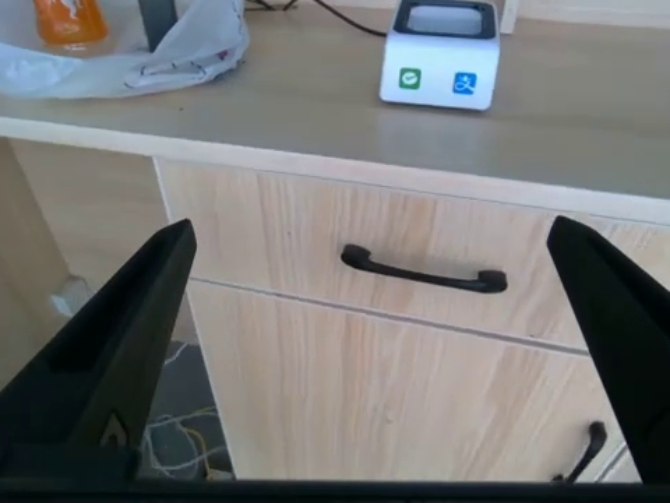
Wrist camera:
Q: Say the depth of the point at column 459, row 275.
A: 330 mm
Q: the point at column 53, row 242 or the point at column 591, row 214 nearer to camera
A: the point at column 591, row 214
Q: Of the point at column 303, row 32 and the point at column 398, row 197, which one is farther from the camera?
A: the point at column 303, row 32
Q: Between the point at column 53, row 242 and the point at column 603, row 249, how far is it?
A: 1233 mm
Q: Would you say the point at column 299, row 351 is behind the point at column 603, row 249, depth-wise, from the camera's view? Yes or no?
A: yes
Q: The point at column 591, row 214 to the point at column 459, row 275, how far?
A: 95 mm
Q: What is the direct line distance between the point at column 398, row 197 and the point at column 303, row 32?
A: 285 mm
